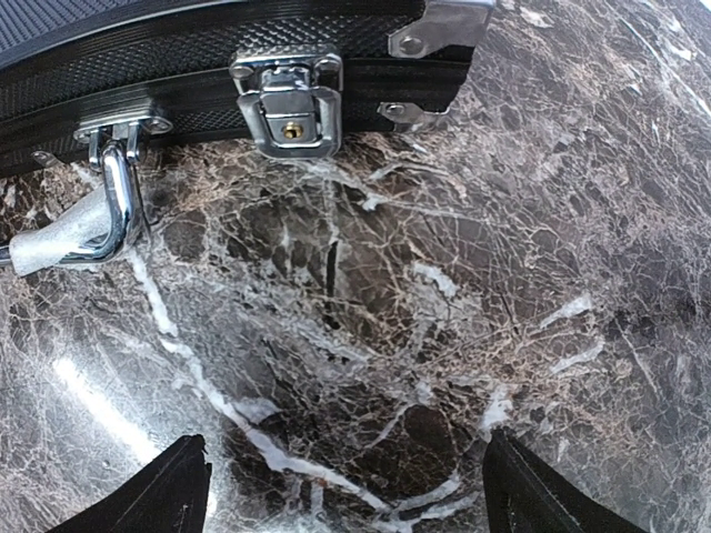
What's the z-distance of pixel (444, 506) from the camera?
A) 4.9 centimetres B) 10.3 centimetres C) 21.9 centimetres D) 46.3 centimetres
B

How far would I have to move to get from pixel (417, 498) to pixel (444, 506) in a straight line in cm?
1.0 centimetres

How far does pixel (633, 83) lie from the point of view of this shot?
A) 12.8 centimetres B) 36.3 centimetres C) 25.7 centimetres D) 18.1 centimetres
A

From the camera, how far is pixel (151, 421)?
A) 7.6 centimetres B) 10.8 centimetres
B

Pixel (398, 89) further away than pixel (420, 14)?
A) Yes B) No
A

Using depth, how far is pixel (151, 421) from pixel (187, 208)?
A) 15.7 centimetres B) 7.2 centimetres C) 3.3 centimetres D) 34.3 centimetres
B

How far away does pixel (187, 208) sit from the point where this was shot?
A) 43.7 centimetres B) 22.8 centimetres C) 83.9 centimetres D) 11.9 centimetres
D

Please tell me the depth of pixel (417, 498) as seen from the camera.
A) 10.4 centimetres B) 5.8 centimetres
A

